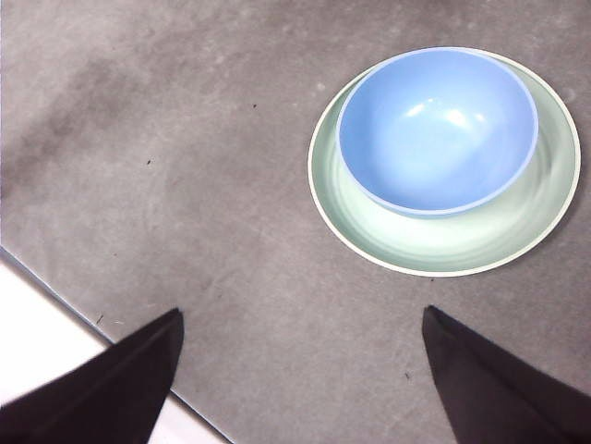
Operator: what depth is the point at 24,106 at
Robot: Its depth is about 50.2 cm.
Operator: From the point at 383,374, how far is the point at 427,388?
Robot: It's about 3.0 cm.
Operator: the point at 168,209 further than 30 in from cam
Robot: no
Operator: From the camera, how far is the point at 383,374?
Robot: Looks like 29.9 cm.
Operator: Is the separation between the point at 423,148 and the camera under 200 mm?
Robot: no
